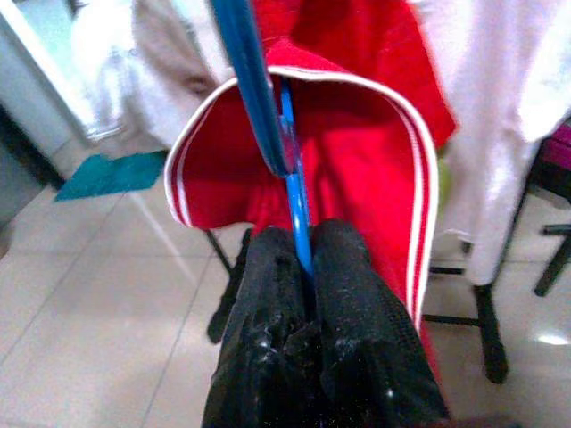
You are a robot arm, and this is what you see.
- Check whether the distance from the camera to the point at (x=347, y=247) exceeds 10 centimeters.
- no
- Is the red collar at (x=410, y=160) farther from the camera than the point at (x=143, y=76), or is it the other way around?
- the point at (x=143, y=76)
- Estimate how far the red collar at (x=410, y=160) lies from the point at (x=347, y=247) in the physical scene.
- 5.2 centimeters
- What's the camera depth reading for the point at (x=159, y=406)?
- 85.5 centimeters
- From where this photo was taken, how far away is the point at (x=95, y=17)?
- 45.0 centimeters
